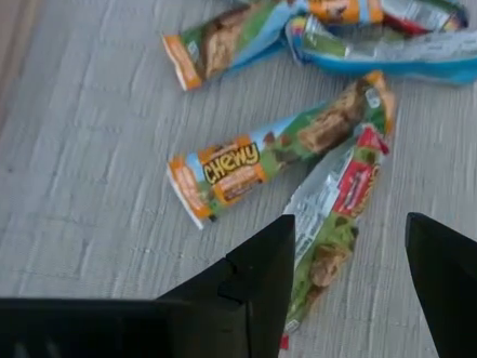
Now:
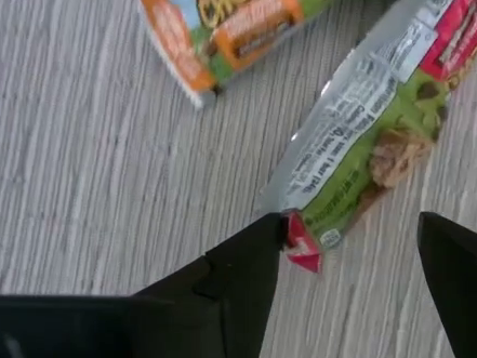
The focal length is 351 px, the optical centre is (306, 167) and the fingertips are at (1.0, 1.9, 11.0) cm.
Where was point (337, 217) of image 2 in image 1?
[295, 312]
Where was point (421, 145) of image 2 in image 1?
[343, 255]
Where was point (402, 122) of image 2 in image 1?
[330, 240]
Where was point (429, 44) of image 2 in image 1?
[336, 196]
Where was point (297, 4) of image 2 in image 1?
[263, 172]
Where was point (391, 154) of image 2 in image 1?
[324, 264]
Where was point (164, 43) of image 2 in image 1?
[181, 189]
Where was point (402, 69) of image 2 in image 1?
[324, 209]
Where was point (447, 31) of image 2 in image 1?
[345, 189]
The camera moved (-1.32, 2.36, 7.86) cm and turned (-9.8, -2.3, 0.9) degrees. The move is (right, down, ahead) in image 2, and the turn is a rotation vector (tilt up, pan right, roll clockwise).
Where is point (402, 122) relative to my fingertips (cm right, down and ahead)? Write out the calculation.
In image 1: (330, 240)
Lens distortion: small
Without the rotation = (330, 240) rotated by (9.8, 2.3, -0.9) degrees = (344, 179)
Parallax in x = 344 - 402 = -58 px
Pixels from centre = 344 - 306 = 38 px
Depth = (focal length × move right - pixels from centre × move ahead) / parallax = (351 × (-1.32) - 38 × 7.86) / (-58) = (-463.32 - 298.68) / (-58) = -762 / (-58) = 13.1 cm
Right of the camera = (x - centre x) × depth / focal length = (402 - 306) × 13.1 / 351 = 3.6 cm
Down from the camera = (y - centre y) × depth / focal length = (122 - 167) × 13.1 / 351 = -1.7 cm
From the fingertips = (right, down, depth) - fingertips = (3.6, -1.7, 13.1) - (1.0, 1.9, 11.0) = (2.6, -3.6, 2.1) cm
Would closing now pinch that exact spot? no
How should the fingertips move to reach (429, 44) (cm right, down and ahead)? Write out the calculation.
In image 1: (336, 196)
Lens distortion: small
Without the rotation = (336, 196) rotated by (9.8, 2.3, -0.9) degrees = (350, 135)
Parallax in y = 135 - 44 = 91 px
Pixels from centre = 135 - 167 = -32 px
Depth = (focal length × move down - pixels from centre × move ahead) / parallax = (351 × 2.36 - (-32) × 7.86) / 91 = (828.36 - (-251.52)) / 91 = 1079.88 / 91 = 11.9 cm
Right of the camera = (x - centre x) × depth / focal length = (429 - 306) × 11.9 / 351 = 4.2 cm
Down from the camera = (y - centre y) × depth / focal length = (44 - 167) × 11.9 / 351 = -4.2 cm
From the fingertips = (right, down, depth) - fingertips = (4.2, -4.2, 11.9) - (1.0, 1.9, 11.0) = (3.2, -6.1, 0.9) cm
Would closing now pinch that exact spot? no
